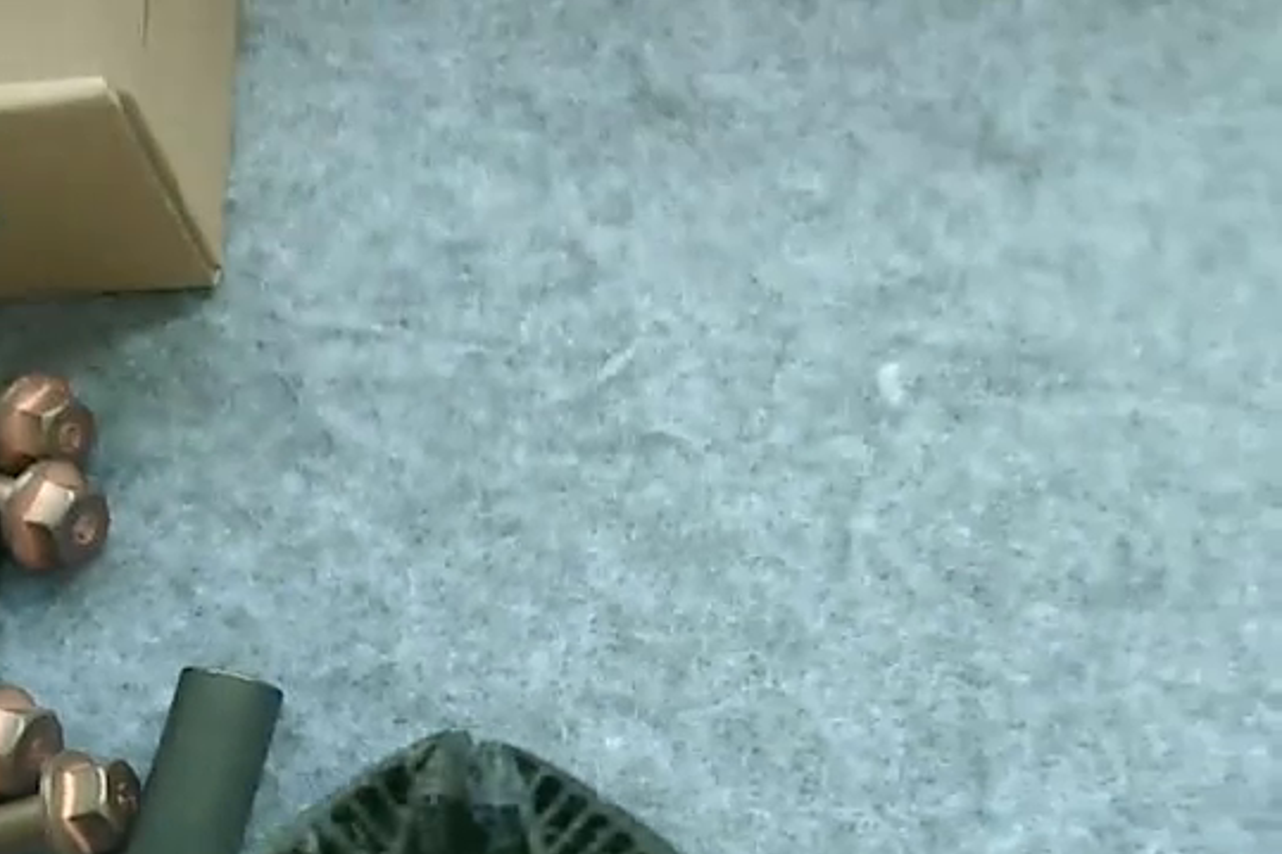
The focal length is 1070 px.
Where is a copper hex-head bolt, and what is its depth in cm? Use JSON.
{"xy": [79, 817], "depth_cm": 17.3}
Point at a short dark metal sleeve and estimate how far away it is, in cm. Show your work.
Location: (212, 757)
Edge pixels: (153, 764), (256, 794)
Size in the image = √((256 − 153)² + (794 − 764)²) = 107 px
Actual size ≈ 1.7 cm
Depth = focal length × actual size / size in the image = 1070 × 1.7 / 107 = 17.0 cm
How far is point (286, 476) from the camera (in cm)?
20.7
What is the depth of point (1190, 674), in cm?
18.9
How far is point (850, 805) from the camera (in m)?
0.183
